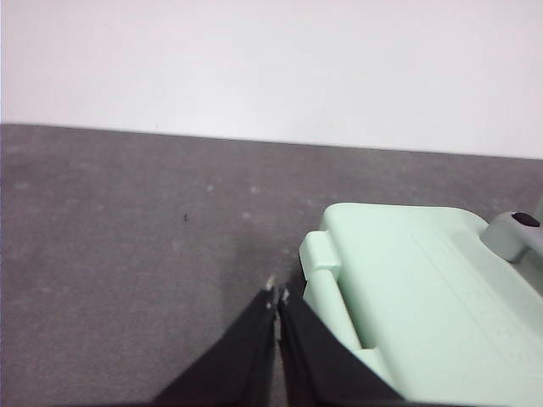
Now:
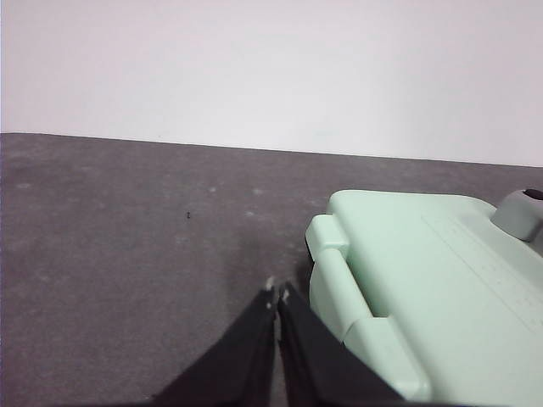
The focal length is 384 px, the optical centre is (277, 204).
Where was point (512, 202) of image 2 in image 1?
[500, 224]
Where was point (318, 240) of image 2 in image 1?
[311, 260]
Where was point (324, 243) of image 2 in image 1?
[317, 264]
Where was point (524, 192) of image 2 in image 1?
[513, 215]
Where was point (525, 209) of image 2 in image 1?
[512, 233]
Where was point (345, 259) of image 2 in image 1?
[337, 281]
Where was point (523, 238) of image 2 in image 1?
[509, 259]
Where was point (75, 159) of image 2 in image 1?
[72, 155]
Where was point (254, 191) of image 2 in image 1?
[251, 189]
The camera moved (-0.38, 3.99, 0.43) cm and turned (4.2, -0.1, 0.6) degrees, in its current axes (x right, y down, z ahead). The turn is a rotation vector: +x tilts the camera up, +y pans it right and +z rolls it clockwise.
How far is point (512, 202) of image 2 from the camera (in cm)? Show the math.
Match in image 1: (500, 224)
Lens distortion: small
Without the rotation = (500, 224) rotated by (-4.2, 0.1, -0.6) degrees = (503, 250)
Parallax in y = 250 - 202 = 48 px
Pixels from centre = 250 - 204 = 46 px
Depth = (focal length × move down - pixels from centre × move ahead) / parallax = (384 × 3.99 - 46 × 0.43) / 48 = (1532.16 - 19.78) / 48 = 1512.38 / 48 = 31.5 cm
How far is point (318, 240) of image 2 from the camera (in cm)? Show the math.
Match in image 1: (311, 260)
Lens distortion: small
Without the rotation = (311, 260) rotated by (-4.2, 0.1, -0.6) degrees = (313, 289)
Parallax in y = 289 - 240 = 49 px
Pixels from centre = 289 - 204 = 85 px
Depth = (focal length × move down - pixels from centre × move ahead) / parallax = (384 × 3.99 - 85 × 0.43) / 49 = (1532.16 - 36.55) / 49 = 1495.61 / 49 = 30.5 cm
